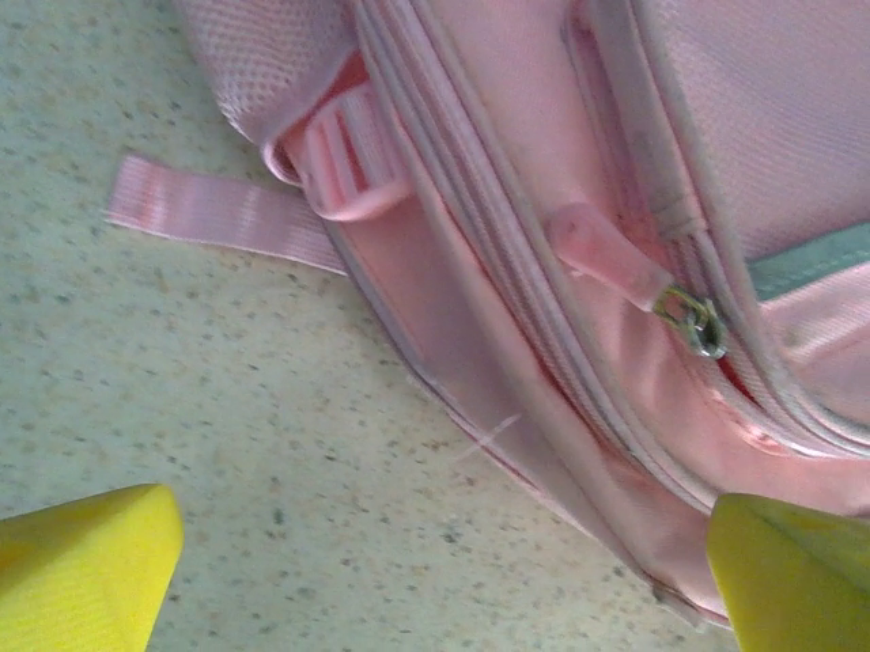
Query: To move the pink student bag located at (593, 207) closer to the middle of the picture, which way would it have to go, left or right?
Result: left
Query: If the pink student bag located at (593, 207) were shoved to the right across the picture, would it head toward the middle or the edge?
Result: the edge
